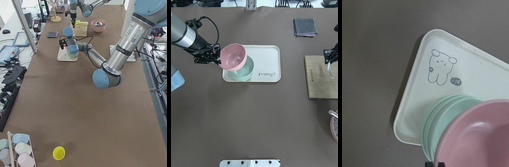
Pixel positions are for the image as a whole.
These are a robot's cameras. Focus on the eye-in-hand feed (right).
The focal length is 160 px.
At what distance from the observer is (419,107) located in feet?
1.028

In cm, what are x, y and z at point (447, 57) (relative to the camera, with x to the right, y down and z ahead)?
(4.5, -5.2, 32.4)

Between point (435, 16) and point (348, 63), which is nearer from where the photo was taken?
point (348, 63)

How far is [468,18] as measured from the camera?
0.335m

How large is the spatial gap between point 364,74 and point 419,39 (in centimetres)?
11.7

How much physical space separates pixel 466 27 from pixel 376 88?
0.713 feet

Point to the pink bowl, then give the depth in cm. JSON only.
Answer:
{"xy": [493, 136], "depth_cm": 21.7}

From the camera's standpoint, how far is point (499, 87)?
389 mm

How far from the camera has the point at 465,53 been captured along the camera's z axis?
1.114ft

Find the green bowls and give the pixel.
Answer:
[444,115]

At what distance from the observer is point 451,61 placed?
329mm

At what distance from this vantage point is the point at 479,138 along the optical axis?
21.7cm

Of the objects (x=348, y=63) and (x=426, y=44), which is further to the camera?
(x=426, y=44)

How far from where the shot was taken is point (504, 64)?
38.2 centimetres

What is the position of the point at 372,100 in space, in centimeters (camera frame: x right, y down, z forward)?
(-9.2, 2.9, 27.8)

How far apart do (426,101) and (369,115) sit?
0.355 ft

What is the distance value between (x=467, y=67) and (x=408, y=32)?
0.475 ft

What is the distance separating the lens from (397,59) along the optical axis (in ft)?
0.941

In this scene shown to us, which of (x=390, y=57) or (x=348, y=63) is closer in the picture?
(x=348, y=63)
